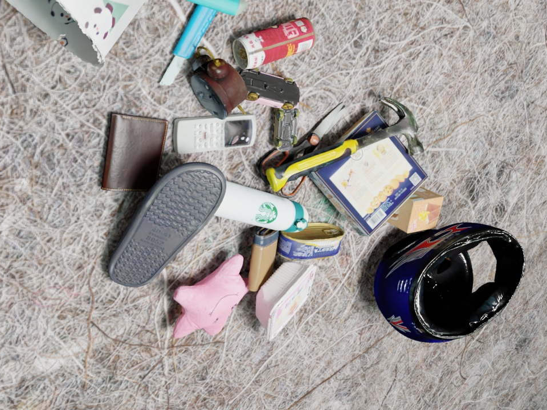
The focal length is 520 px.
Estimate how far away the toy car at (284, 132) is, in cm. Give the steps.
Opposite edges: (286, 109), (284, 151)
True size ≈ 7.6 cm
Apparent size = √((286 - 284)² + (151 - 109)²) = 42 px
Distance = focal length · true size / apparent size = 520 · 7.6 / 42 = 94.1 cm
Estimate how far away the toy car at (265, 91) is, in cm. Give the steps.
Opposite edges: (240, 74), (299, 90)
True size ≈ 10.4 cm
Apparent size = √((299 - 240)² + (90 - 74)²) = 61 px
Distance = focal length · true size / apparent size = 520 · 10.4 / 61 = 88.7 cm
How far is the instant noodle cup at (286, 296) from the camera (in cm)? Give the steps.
Opposite edges: (314, 265), (262, 325)
True size ≈ 16.0 cm
Apparent size = √((314 - 262)² + (325 - 265)²) = 79 px
Distance = focal length · true size / apparent size = 520 · 16.0 / 79 = 105.3 cm
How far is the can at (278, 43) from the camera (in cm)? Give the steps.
Opposite edges: (233, 56), (314, 29)
True size ≈ 13.9 cm
Apparent size = √((314 - 233)² + (56 - 29)²) = 85 px
Distance = focal length · true size / apparent size = 520 · 13.9 / 85 = 85.0 cm
